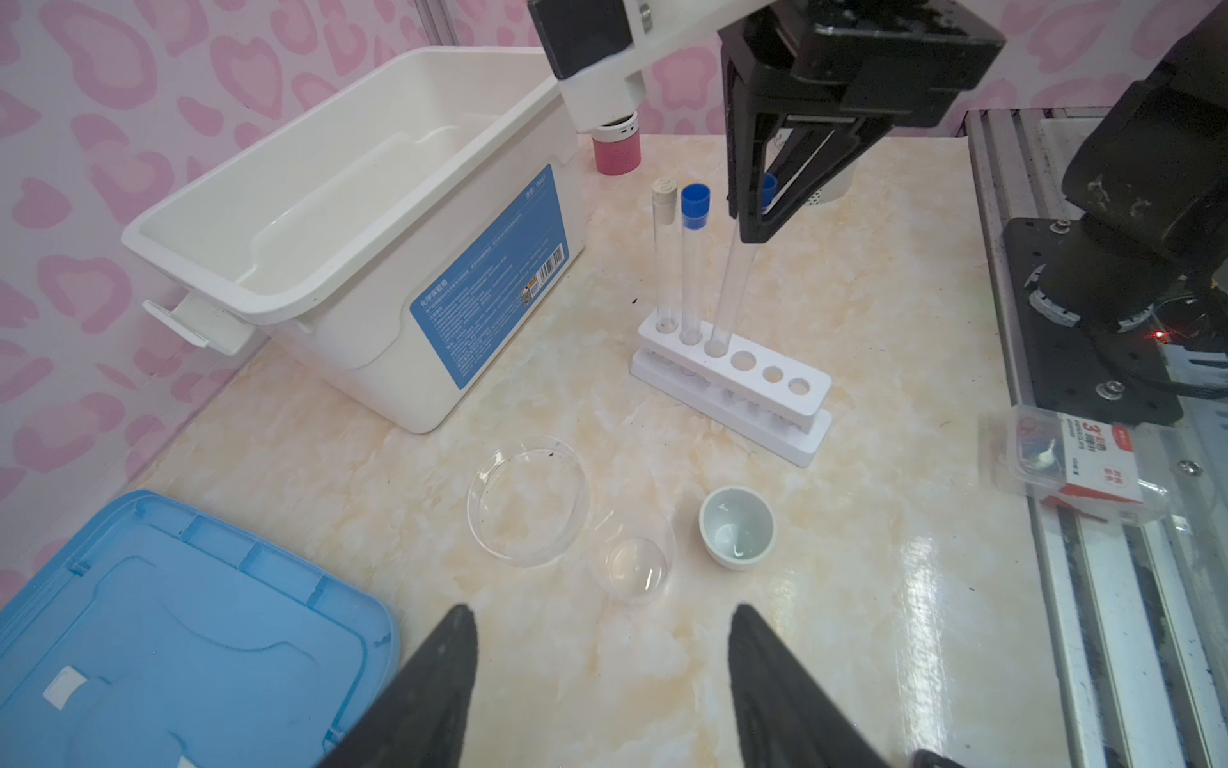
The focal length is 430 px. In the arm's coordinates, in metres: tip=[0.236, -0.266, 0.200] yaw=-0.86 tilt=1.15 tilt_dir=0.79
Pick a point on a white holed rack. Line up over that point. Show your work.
White holed rack: at (752, 390)
Spot straight below the gripper: (654, 704)
Gap right in the picture ≈ 0.085 m
Gap up in the picture ≈ 0.158 m
Picture right, in the arm's axes = (cos(yaw), sin(yaw)) = (cos(-0.86), sin(-0.86)) = (0.652, -0.758)
Picture up, in the arm's axes = (-sin(yaw), cos(yaw)) = (0.758, 0.652)
Move = gap right * picture right + gap up * picture up = 0.085 * (0.652, -0.758) + 0.158 * (0.758, 0.652) = (0.175, 0.039) m
Target = tip + move = (0.236, -0.266) + (0.175, 0.039) = (0.411, -0.227) m
Length of the move = sqrt(0.175^2 + 0.039^2) = 0.179 m
Lined up already (within 0.02 m)? 0.179 >= 0.02, so no
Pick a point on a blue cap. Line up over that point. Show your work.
Blue cap: at (697, 196)
Spot straight below the gripper: (654, 704)
Gap right in the picture ≈ 0.053 m
Gap up in the picture ≈ 0.198 m
Picture right, in the arm's axes = (cos(yaw), sin(yaw)) = (cos(-0.86), sin(-0.86)) = (0.652, -0.758)
Picture up, in the arm's axes = (-sin(yaw), cos(yaw)) = (0.758, 0.652)
Move = gap right * picture right + gap up * picture up = 0.053 * (0.652, -0.758) + 0.198 * (0.758, 0.652) = (0.185, 0.089) m
Target = tip + move = (0.236, -0.266) + (0.185, 0.089) = (0.421, -0.177) m
Length of the move = sqrt(0.185^2 + 0.089^2) = 0.205 m
Lined up already (within 0.02 m)? 0.205 >= 0.02, so no
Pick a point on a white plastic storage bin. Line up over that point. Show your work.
White plastic storage bin: at (385, 235)
Spot straight below the gripper: (654, 704)
Gap right in the picture ≈ -0.129 m
Gap up in the picture ≈ 0.206 m
Picture right, in the arm's axes = (cos(yaw), sin(yaw)) = (cos(-0.86), sin(-0.86)) = (0.652, -0.758)
Picture up, in the arm's axes = (-sin(yaw), cos(yaw)) = (0.758, 0.652)
Move = gap right * picture right + gap up * picture up = -0.129 * (0.652, -0.758) + 0.206 * (0.758, 0.652) = (0.072, 0.232) m
Target = tip + move = (0.236, -0.266) + (0.072, 0.232) = (0.308, -0.034) m
Length of the move = sqrt(0.072^2 + 0.232^2) = 0.243 m
Lined up already (within 0.02 m)? 0.243 >= 0.02, so no
